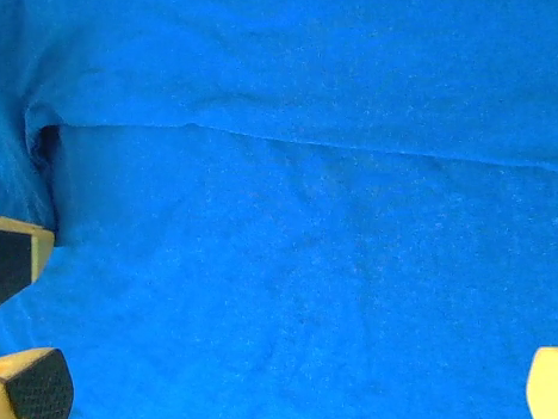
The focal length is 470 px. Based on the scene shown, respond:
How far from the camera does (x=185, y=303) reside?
0.927ft

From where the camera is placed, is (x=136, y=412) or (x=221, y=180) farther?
(x=136, y=412)

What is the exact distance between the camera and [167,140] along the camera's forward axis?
0.286 m

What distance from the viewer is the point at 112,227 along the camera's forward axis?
0.318 metres

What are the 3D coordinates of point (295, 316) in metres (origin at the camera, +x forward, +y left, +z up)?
(0.239, -0.008, -0.054)

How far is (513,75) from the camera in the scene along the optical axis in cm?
17.4

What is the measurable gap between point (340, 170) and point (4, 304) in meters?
0.342

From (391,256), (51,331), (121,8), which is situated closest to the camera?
(391,256)

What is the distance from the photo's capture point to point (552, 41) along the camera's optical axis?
165mm

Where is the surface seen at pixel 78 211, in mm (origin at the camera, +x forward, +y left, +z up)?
(342, 144, -2)

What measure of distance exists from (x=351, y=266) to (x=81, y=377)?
0.787 ft

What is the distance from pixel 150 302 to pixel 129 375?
57 millimetres

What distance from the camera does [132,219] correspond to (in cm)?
30.6

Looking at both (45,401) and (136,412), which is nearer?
(45,401)

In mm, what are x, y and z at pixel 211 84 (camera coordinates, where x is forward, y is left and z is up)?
(262, 38, 70)

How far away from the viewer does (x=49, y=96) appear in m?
0.352

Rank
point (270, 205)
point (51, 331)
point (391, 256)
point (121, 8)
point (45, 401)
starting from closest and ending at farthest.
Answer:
point (45, 401) < point (391, 256) < point (270, 205) < point (121, 8) < point (51, 331)

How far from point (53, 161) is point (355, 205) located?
0.847 feet

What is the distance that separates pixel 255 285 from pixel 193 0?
16.4cm

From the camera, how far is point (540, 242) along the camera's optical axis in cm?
17.2

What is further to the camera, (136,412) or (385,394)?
(136,412)

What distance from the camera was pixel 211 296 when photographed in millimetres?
271

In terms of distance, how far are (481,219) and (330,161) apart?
7.3 centimetres
